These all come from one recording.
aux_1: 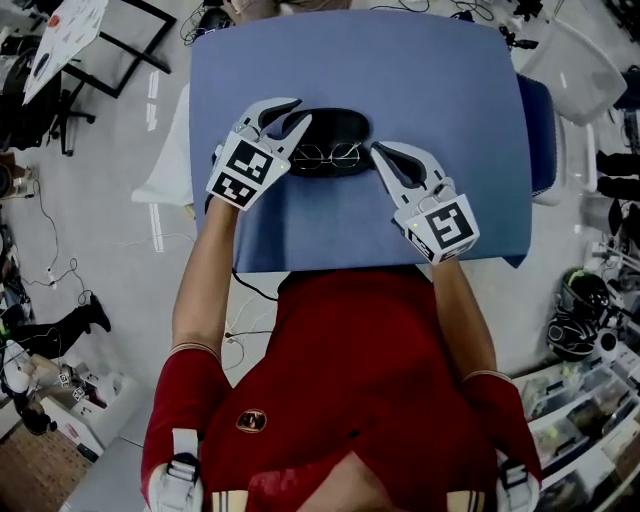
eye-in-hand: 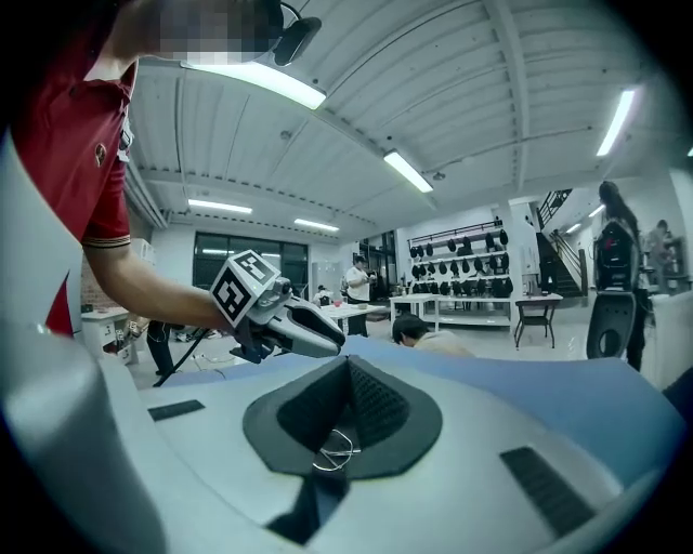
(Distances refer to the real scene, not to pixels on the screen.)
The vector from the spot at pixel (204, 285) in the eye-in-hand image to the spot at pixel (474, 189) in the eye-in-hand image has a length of 671 cm.
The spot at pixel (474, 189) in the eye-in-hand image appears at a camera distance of 262 cm.
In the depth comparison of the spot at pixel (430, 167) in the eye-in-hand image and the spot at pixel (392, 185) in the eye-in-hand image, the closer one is the spot at pixel (430, 167) in the eye-in-hand image.
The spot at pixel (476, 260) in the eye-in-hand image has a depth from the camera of 261 cm.
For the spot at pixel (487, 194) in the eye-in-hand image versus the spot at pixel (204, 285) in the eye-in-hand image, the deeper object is the spot at pixel (204, 285) in the eye-in-hand image.
